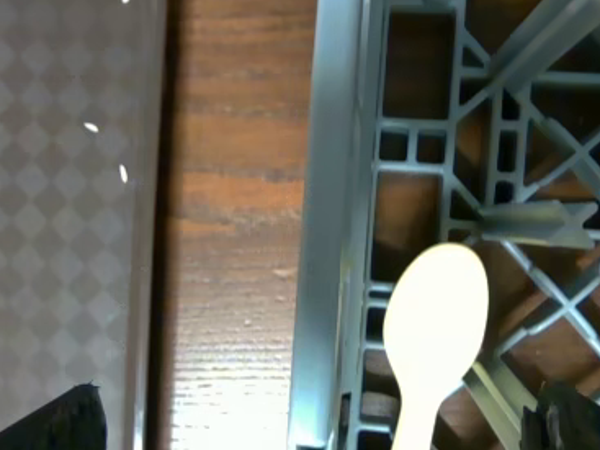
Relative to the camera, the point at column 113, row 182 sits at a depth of 225 millimetres.
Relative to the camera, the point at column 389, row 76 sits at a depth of 208 millimetres.
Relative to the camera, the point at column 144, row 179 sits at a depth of 223 millimetres.
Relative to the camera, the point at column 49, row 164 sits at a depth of 229 millimetres.
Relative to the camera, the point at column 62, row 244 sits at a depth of 228 millimetres.
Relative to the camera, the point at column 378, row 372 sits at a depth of 212 millimetres.
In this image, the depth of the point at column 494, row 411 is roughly 146 millimetres.
